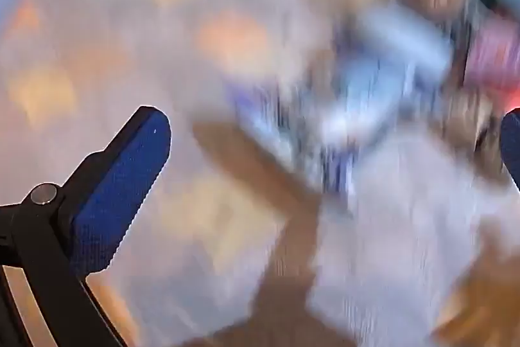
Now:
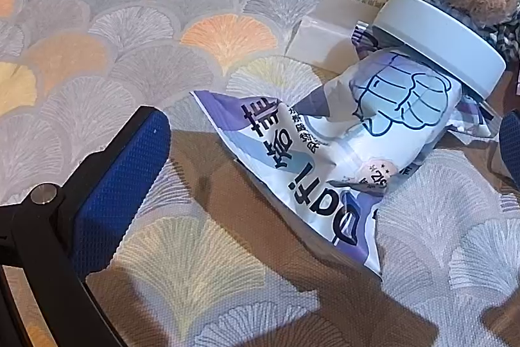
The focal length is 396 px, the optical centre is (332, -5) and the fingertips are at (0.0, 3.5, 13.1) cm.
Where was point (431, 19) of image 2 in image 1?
[391, 27]
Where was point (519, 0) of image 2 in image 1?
[464, 7]
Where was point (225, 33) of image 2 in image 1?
[227, 37]
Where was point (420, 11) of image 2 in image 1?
[385, 18]
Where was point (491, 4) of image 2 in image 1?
[443, 12]
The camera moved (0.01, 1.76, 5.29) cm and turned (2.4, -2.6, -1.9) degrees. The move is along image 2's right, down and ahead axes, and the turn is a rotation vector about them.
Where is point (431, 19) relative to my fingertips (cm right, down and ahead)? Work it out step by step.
Same point in image 1: (391, 27)
Lens distortion: small
Corrected for the turn = (391, 27) rotated by (-2.4, 2.6, 1.9) degrees = (408, 46)
Parallax in y = 46 - 19 = 27 px
Pixels from centre = 46 - (-5) = 51 px
Depth = (focal length * move down - pixels from centre * move ahead) / parallax = (396 * 1.76 - 51 * 5.29) / 27 = (696.96 - 269.79) / 27 = 427.17 / 27 = 15.8 cm
Right of the camera = (x - centre x) * depth / focal length = (431 - 332) * 15.8 / 396 = 4.0 cm
Down from the camera = (y - centre y) * depth / focal length = (19 - (-5)) * 15.8 / 396 = 1.0 cm
Offset = (right, down, depth) - fingertips = (4.0, 1.0, 15.8) - (0.0, 3.5, 13.1) = (4.0, -2.5, 2.7) cm
Between the fingers? no
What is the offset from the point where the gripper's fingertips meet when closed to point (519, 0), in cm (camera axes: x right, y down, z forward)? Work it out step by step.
Same point in image 1: (464, 7)
Lens distortion: too large to triangulate
Estimated depth: about 18.3 cm
Right of the camera: about 9.4 cm
Down from the camera: about 0.3 cm
Offset = (right, down, depth) - fingertips = (9.4, 0.3, 18.3) - (0.0, 3.5, 13.1) = (9.4, -3.2, 5.2) cm
Between the fingers? no
